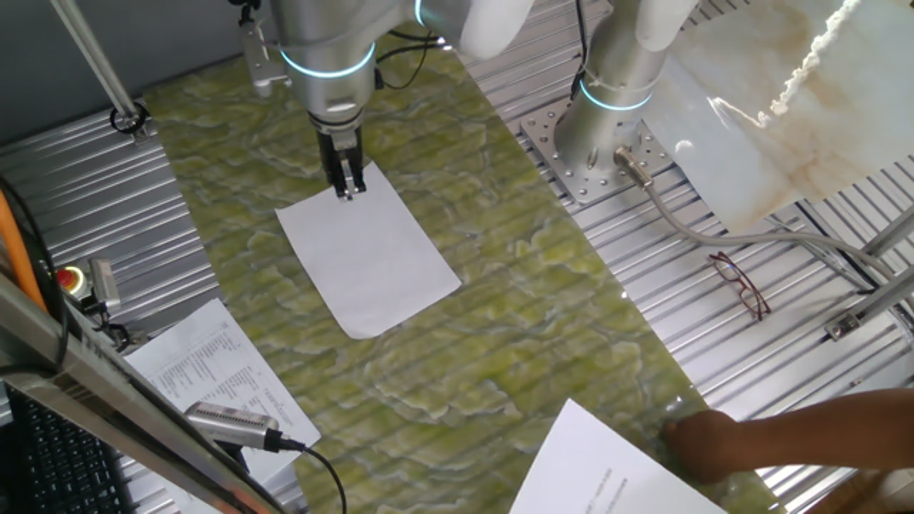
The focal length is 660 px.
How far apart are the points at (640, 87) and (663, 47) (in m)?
0.078
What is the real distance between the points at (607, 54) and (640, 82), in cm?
7.3
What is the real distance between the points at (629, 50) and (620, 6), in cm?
7.2
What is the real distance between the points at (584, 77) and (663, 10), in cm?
20.9
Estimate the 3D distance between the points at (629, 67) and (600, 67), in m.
0.048
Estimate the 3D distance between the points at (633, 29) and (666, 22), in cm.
4.5
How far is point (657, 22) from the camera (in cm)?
91.7
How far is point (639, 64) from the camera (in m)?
1.005
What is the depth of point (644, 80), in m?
1.040
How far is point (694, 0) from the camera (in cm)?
93.0
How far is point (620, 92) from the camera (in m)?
1.057
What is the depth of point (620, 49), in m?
0.989
